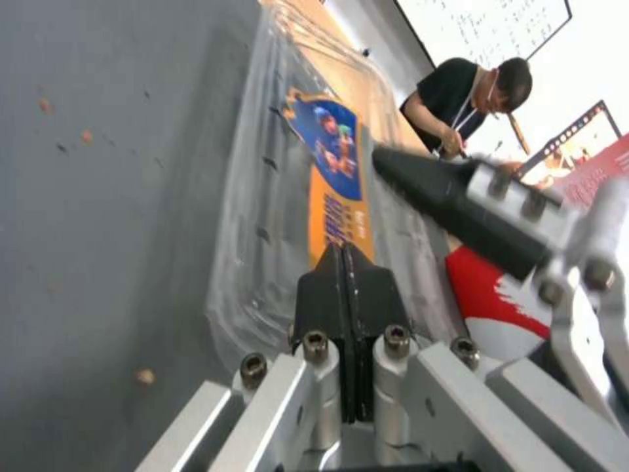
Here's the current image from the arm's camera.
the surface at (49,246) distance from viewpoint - 10 cm
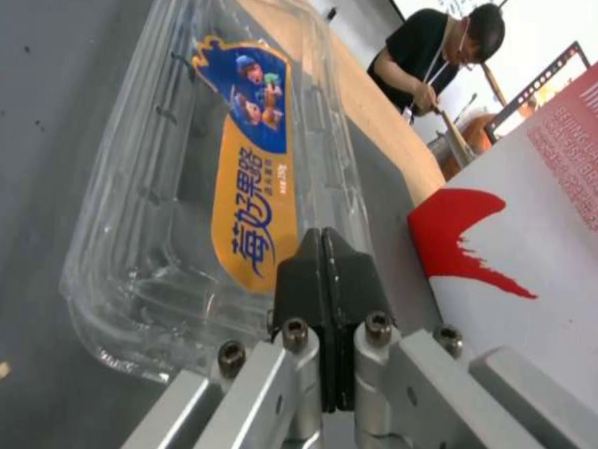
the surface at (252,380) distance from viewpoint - 8 cm
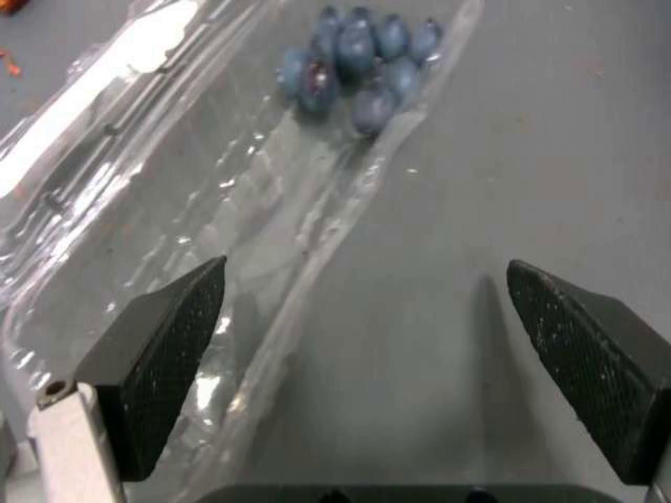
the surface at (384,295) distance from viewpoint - 13 cm
